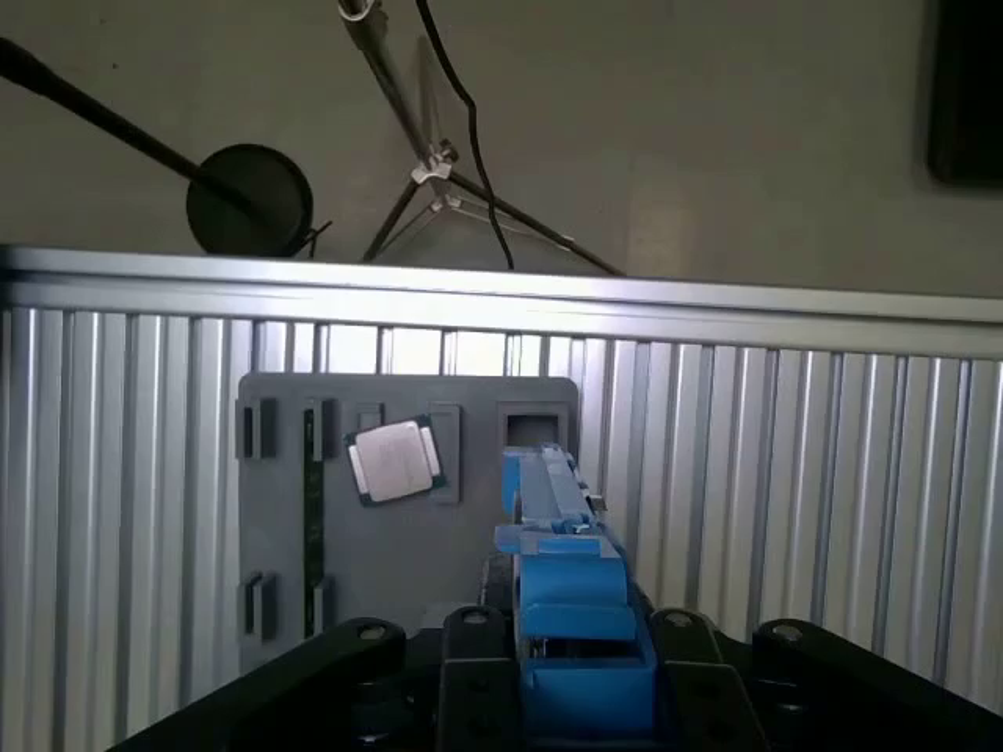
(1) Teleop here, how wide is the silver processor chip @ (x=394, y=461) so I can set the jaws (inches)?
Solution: about 2.0 inches
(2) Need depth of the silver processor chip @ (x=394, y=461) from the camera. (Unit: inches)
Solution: about 14.3 inches
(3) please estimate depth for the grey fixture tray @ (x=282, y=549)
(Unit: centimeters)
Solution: about 37.2 centimeters
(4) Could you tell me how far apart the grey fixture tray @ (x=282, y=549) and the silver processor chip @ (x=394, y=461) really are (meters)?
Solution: about 0.088 meters
